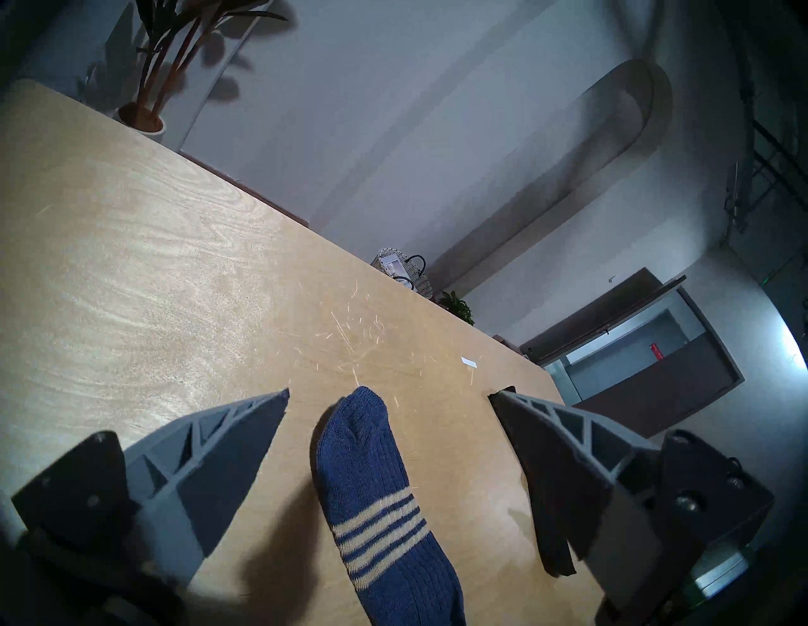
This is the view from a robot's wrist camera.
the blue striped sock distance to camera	18.4 centimetres.
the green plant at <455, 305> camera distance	225.8 centimetres.
